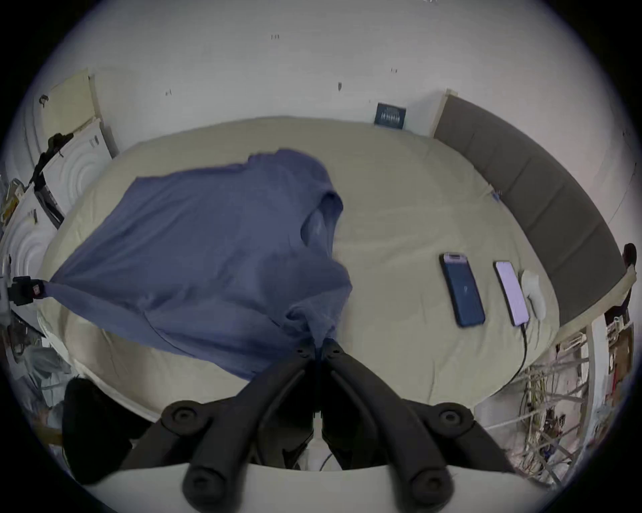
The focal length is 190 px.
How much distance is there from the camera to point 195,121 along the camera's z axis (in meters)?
0.765

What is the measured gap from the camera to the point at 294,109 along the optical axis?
2.664 feet

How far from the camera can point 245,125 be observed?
711 millimetres

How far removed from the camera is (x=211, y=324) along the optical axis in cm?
19.7

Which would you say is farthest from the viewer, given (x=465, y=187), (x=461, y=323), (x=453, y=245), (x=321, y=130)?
(x=321, y=130)

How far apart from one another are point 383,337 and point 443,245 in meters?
0.240

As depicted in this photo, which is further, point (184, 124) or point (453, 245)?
point (184, 124)

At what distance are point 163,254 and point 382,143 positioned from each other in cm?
76.2

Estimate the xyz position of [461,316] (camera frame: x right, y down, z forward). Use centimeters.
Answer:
(24.2, 10.3, 25.8)

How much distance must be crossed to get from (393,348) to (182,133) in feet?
4.322

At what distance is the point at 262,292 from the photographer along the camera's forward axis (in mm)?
223

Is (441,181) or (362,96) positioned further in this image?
(362,96)

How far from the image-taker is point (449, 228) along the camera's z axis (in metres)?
0.370

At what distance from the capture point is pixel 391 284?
28.9 centimetres

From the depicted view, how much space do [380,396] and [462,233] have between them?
0.455m

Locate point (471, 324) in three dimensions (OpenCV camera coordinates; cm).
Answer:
(26.3, 11.8, 24.9)

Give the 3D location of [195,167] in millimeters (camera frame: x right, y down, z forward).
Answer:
(-380, -272, 451)

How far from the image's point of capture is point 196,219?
28.2cm

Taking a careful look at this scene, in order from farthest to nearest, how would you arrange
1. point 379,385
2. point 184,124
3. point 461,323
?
1. point 184,124
2. point 461,323
3. point 379,385

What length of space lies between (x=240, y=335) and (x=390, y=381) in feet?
0.656

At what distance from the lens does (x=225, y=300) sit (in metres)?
0.218

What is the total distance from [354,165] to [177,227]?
1.490 ft

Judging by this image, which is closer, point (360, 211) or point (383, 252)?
point (383, 252)
